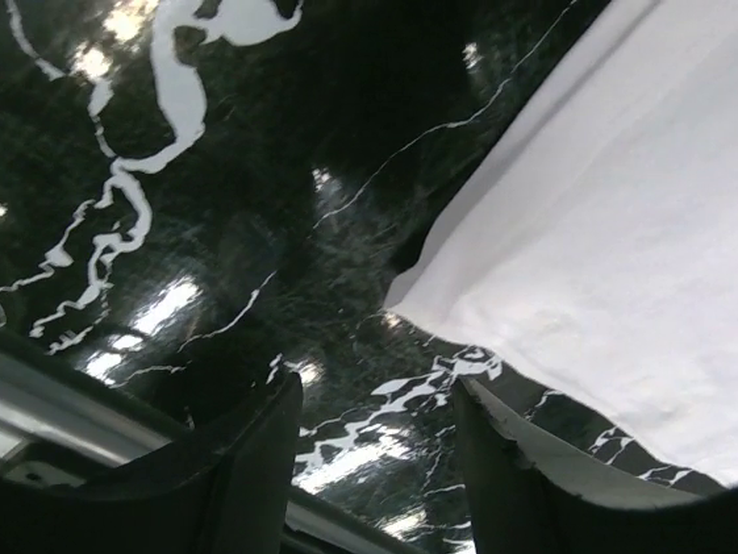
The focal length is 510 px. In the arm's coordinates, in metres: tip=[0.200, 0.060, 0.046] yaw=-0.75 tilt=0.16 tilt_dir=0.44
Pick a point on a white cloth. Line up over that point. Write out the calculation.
White cloth: pixel (620, 255)
Going straight down, the gripper lands at: (371, 301)
Gap right in the picture ≈ 0.083 m
Gap up in the picture ≈ 0.018 m
Picture right, in the arm's axes = (cos(yaw), sin(yaw)) = (cos(-0.75), sin(-0.75)) = (0.732, -0.682)
Picture up, in the arm's axes = (-sin(yaw), cos(yaw)) = (0.682, 0.732)
Move = gap right * picture right + gap up * picture up = 0.083 * (0.732, -0.682) + 0.018 * (0.682, 0.732) = (0.073, -0.043) m
New position = tip + move = (0.200, 0.060) + (0.073, -0.043) = (0.273, 0.017) m
Length of the move = sqrt(0.073^2 + (-0.043)^2) = 0.085 m
Lined up before the move (within 0.02 m)? 0.085 >= 0.02, so no
